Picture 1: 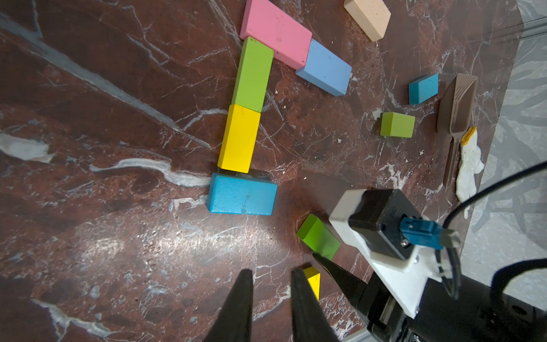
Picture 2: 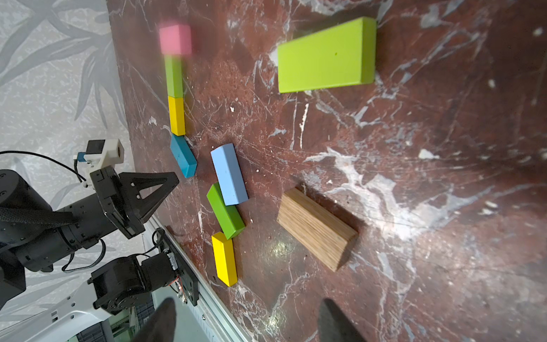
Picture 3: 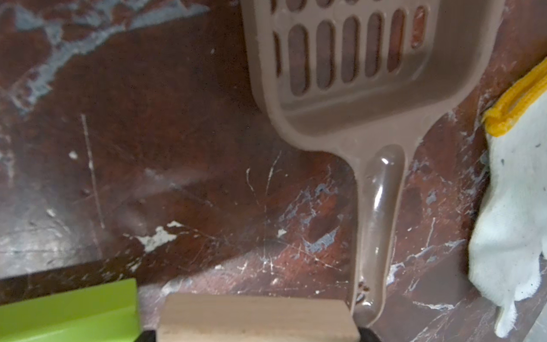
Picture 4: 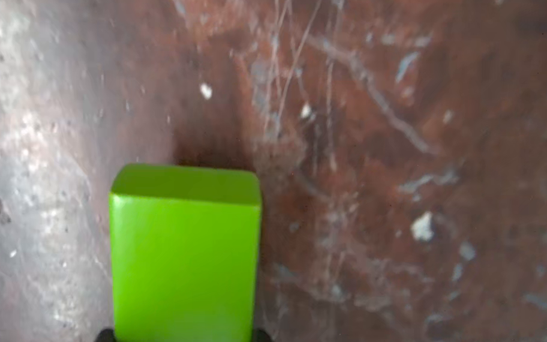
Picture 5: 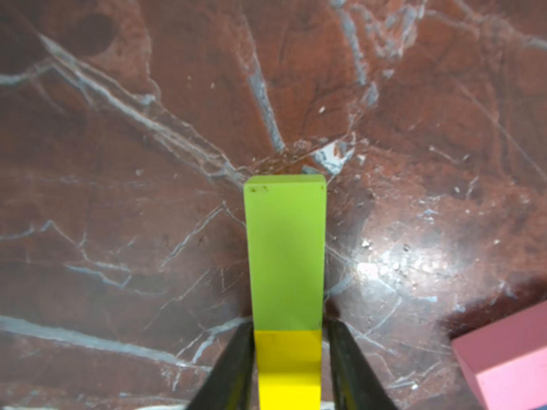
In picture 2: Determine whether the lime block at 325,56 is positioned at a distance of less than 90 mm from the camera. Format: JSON {"answer": false}
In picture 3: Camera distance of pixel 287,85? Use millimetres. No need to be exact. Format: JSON {"answer_mm": 103}
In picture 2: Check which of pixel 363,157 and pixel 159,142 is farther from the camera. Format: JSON {"answer": "pixel 159,142"}
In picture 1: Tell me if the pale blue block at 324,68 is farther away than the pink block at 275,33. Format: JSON {"answer": true}
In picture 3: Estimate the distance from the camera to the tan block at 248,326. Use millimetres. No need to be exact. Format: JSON {"answer_mm": 83}
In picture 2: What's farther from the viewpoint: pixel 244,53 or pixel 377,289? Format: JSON {"answer": "pixel 244,53"}
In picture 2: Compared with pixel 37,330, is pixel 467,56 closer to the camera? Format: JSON {"answer": true}
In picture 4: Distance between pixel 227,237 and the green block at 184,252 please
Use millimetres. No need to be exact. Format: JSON {"answer_mm": 9}
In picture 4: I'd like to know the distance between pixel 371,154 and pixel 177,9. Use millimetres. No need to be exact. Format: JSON {"answer_mm": 60}
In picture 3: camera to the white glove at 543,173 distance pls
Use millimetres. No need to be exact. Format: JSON {"answer_mm": 188}
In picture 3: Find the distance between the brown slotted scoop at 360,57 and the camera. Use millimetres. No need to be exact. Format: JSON {"answer_mm": 111}
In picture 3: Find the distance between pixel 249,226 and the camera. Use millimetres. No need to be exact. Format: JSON {"answer_mm": 118}
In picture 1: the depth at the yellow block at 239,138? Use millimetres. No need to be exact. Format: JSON {"answer_mm": 159}
